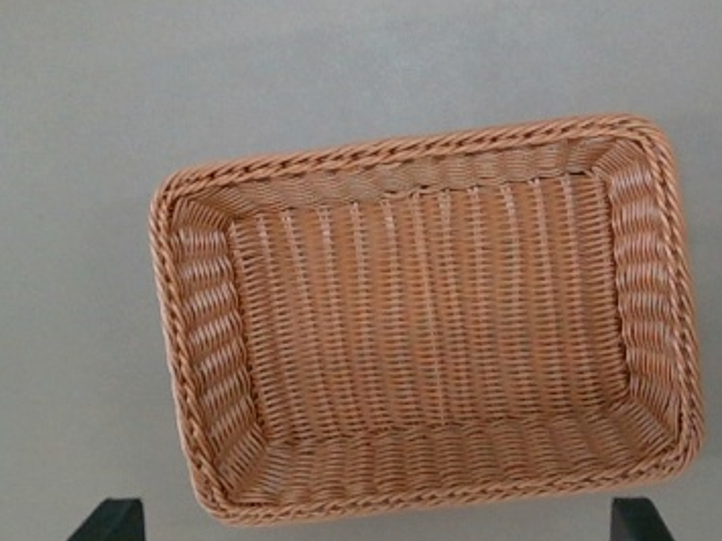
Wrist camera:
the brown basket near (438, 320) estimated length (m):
0.338
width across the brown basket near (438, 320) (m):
0.239
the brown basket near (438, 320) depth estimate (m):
0.572
